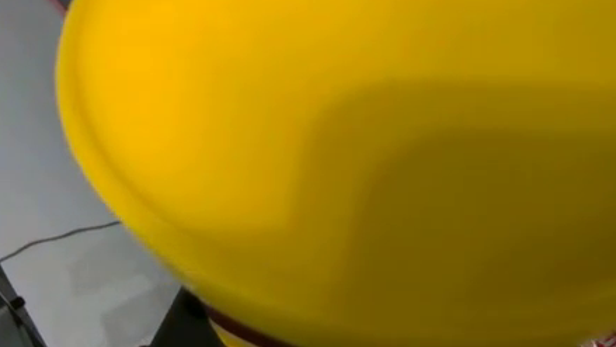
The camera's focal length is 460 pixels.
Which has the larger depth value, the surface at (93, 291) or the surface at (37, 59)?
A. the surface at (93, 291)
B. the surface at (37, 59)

B. the surface at (37, 59)

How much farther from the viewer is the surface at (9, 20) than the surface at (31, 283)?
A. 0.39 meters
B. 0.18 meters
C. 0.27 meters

A. 0.39 meters

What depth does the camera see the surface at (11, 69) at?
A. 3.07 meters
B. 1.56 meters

B. 1.56 meters

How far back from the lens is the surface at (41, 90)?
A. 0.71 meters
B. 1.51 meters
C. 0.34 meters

B. 1.51 meters

